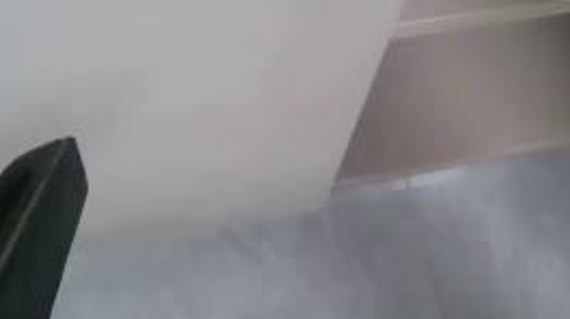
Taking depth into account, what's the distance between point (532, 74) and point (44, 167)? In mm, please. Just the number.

657

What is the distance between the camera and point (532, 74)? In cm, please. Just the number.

71.8

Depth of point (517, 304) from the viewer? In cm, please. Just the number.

80.3

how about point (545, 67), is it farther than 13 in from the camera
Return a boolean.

True

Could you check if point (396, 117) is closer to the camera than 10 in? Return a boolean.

False

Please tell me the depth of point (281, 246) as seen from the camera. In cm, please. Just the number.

80.1

